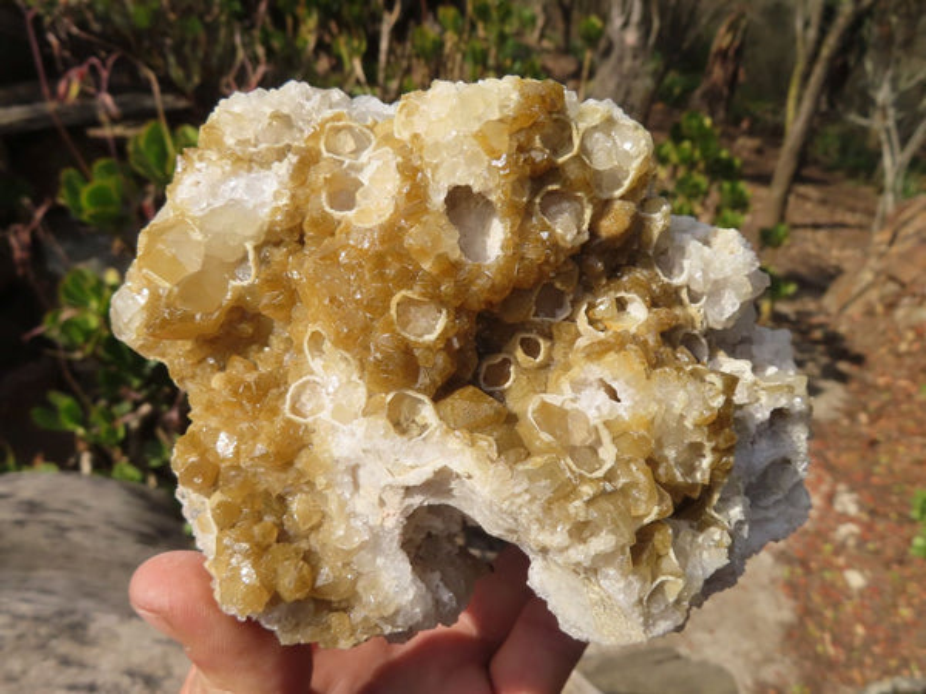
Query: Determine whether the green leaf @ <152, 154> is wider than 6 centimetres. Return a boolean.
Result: false
